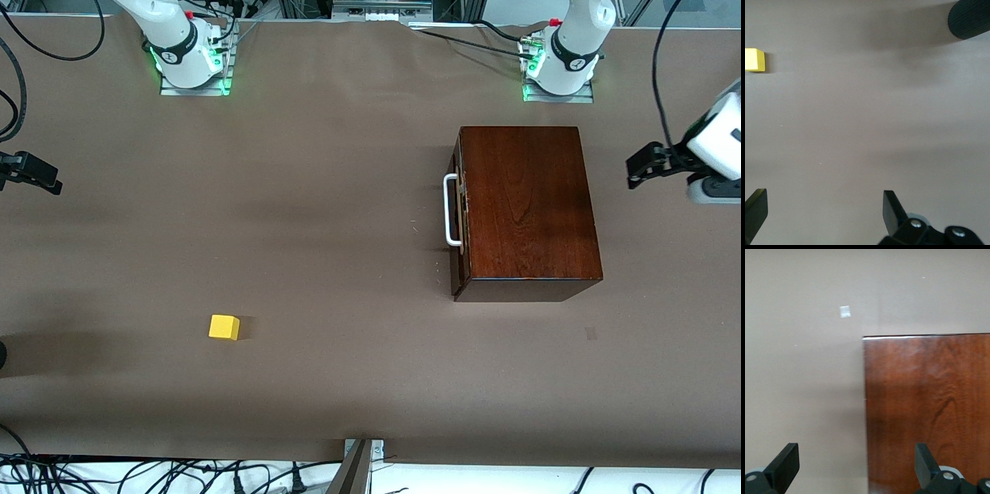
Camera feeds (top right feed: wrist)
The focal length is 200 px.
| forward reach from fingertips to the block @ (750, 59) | 32.7 centimetres. |
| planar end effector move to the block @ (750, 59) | 19.8 centimetres to the left and 17.5 centimetres up. |
